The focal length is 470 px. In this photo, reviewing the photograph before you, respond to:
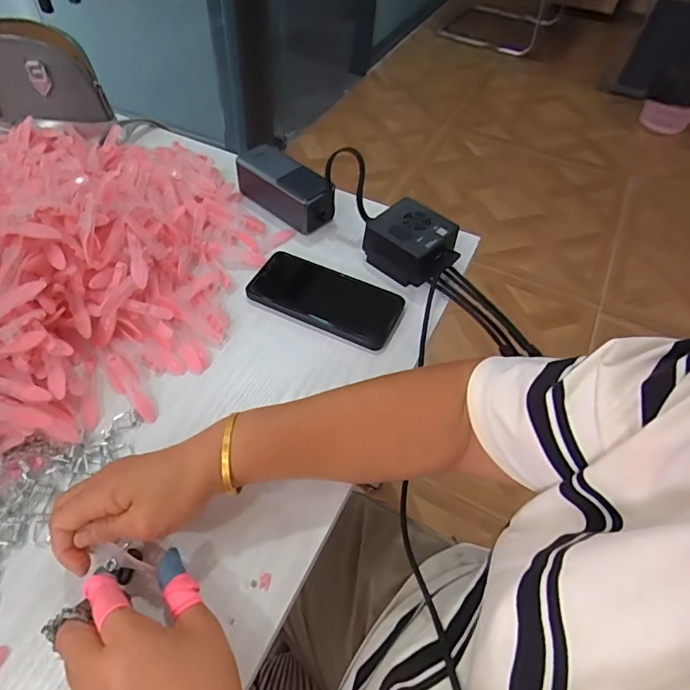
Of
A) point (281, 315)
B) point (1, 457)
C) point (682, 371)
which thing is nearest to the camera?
point (682, 371)

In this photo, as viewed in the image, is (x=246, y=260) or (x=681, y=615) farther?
(x=246, y=260)

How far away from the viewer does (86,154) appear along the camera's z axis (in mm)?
569

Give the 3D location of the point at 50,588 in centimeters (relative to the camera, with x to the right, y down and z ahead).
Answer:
(-21.3, 17.5, 32.6)

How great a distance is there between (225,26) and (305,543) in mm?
1614

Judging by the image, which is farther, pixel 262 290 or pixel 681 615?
pixel 262 290

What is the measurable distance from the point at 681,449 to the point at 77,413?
42.5cm

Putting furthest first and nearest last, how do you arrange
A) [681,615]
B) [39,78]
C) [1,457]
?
1. [39,78]
2. [1,457]
3. [681,615]

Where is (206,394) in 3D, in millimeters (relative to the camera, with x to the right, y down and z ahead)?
(-130, 46, 432)

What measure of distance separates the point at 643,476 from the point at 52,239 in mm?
480

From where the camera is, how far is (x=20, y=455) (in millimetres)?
369

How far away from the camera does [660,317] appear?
5.740 feet

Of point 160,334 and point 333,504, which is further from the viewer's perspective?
point 160,334

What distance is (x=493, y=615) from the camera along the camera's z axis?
0.928 ft

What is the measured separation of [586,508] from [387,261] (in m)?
0.321

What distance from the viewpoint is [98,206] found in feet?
1.515

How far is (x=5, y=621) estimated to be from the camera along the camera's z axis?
12.28 inches

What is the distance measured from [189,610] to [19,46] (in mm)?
667

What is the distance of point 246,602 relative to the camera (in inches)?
13.00

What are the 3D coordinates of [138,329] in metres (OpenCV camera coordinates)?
(-0.202, -0.015, 0.446)

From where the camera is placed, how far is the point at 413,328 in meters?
0.494

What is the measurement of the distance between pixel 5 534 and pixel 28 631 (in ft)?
0.239

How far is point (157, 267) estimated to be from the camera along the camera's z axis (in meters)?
0.491
